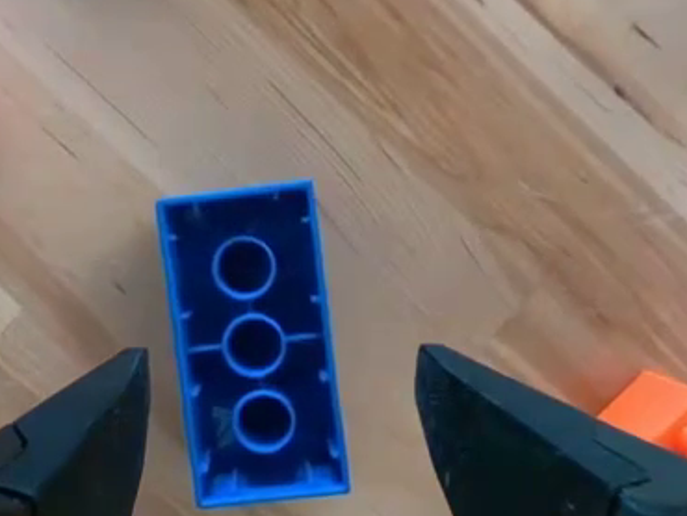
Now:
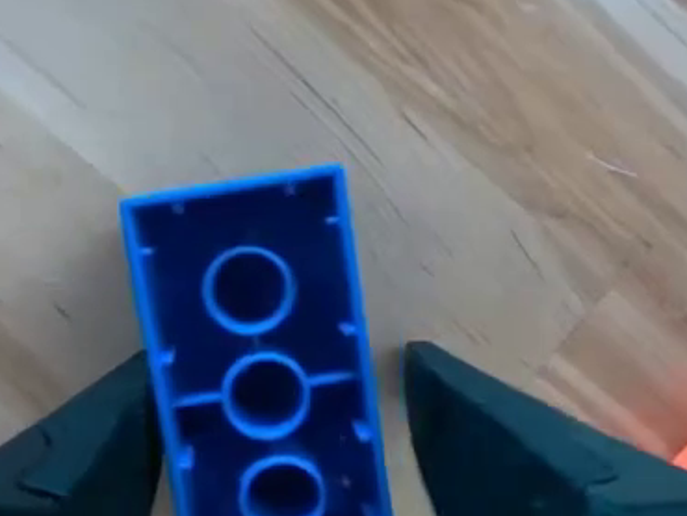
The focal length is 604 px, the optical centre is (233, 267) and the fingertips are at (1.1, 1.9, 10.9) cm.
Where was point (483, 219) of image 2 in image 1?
[440, 229]
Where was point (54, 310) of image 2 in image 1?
[112, 284]
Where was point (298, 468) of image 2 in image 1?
[276, 400]
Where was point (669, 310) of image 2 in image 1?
[585, 308]
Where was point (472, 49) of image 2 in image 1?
[435, 103]
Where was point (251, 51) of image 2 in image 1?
[267, 96]
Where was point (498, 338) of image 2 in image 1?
[451, 322]
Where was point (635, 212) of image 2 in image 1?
[558, 230]
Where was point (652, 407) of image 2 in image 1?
[572, 382]
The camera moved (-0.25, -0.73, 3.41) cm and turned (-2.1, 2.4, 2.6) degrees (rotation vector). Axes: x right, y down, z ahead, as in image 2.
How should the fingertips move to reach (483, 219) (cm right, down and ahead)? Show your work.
Match in image 1: (440, 229)
Lens distortion: small
Without the rotation = (440, 229) rotated by (2.1, -2.4, -2.6) degrees = (410, 199)
Shift in x = 410 - 483 = -73 px
Pixels from centre = 410 - 233 = 177 px
Depth = (focal length × move right - pixels from centre × move ahead) / shift = (604 × (-0.25) - 177 × 3.41) / (-73) = (-151 - 603.57) / (-73) = -754.57 / (-73) = 10.3 cm
Right of the camera = (x - centre x) × depth / focal length = (483 - 233) × 10.3 / 604 = 4.3 cm
Down from the camera = (y - centre y) × depth / focal length = (219 - 267) × 10.3 / 604 = -0.8 cm
Offset = (right, down, depth) - fingertips = (4.3, -0.8, 10.3) - (1.1, 1.9, 10.9) = (3.2, -2.7, -0.6) cm
If I closed now, would that point be between the fingertips? no
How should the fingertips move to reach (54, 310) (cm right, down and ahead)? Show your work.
Match in image 1: (112, 284)
Lens distortion: small
Without the rotation = (112, 284) rotated by (2.1, -2.4, -2.6) degrees = (86, 268)
Shift in y = 268 - 310 = -42 px
Pixels from centre = 268 - 267 = 1 px
Depth = (focal length × move down - pixels from centre × move ahead) / shift = (604 × (-0.73) - 1 × 3.41) / (-42) = (-440.92 - 3.41) / (-42) = -444.33 / (-42) = 10.6 cm
Right of the camera = (x - centre x) × depth / focal length = (54 - 233) × 10.6 / 604 = -3.1 cm
Down from the camera = (y - centre y) × depth / focal length = (310 - 267) × 10.6 / 604 = 0.8 cm
Offset = (right, down, depth) - fingertips = (-3.1, 0.8, 10.6) - (1.1, 1.9, 10.9) = (-4.2, -1.1, -0.3) cm
If I closed now, would that point be between the fingertips? maybe
